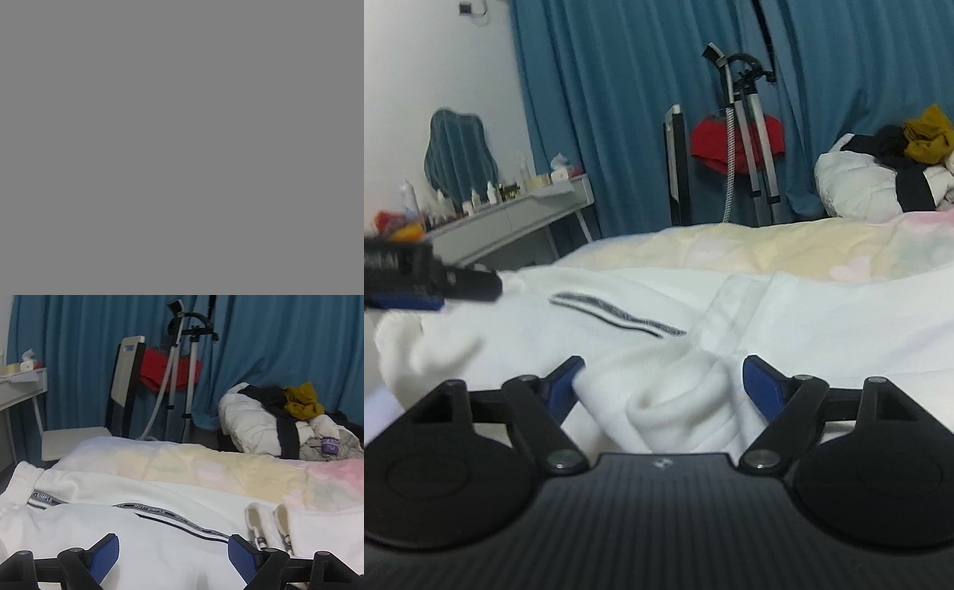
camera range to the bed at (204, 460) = 52.7 cm
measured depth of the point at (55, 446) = 111.8 cm
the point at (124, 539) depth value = 24.1 cm
